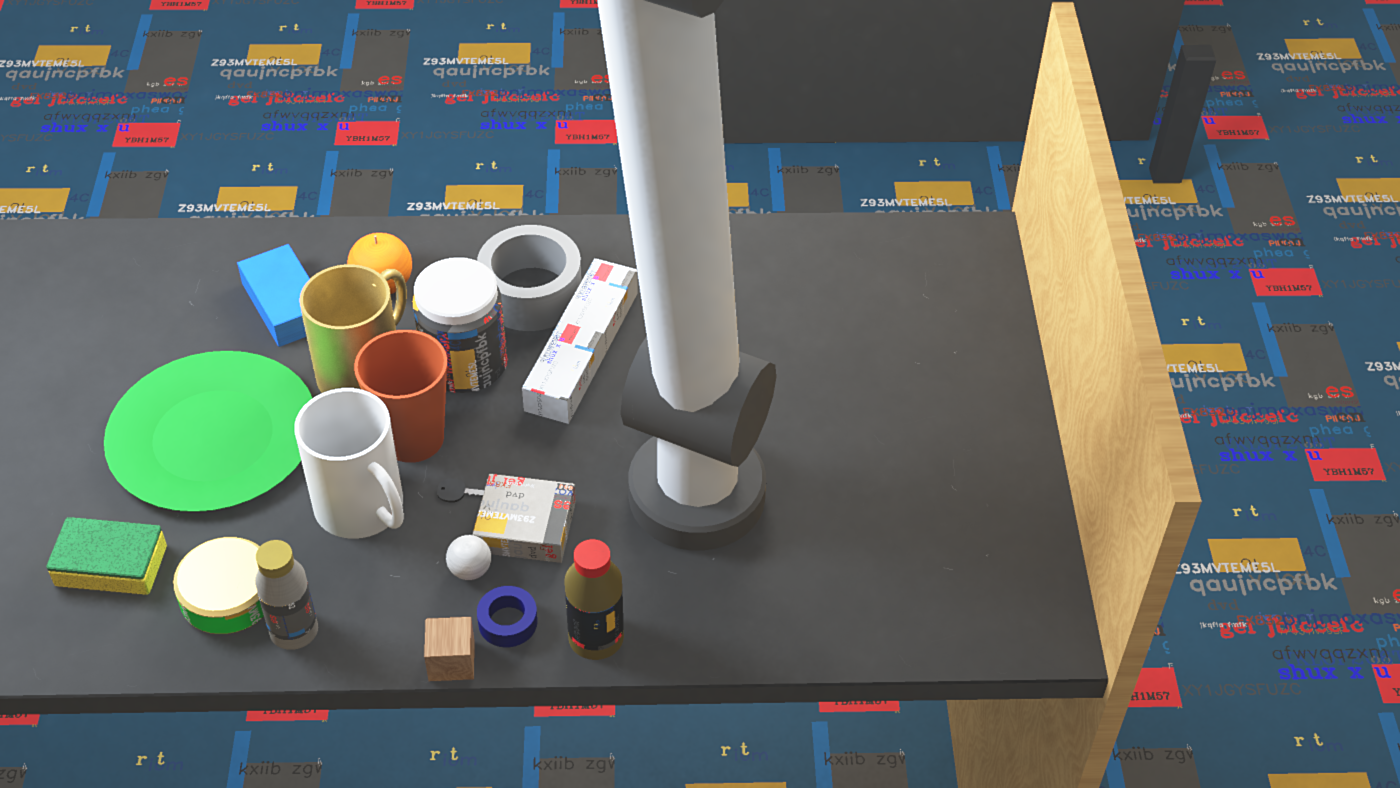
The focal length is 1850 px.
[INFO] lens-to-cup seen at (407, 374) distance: 1.7 m
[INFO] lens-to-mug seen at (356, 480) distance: 1.6 m
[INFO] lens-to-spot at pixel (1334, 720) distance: 2.5 m
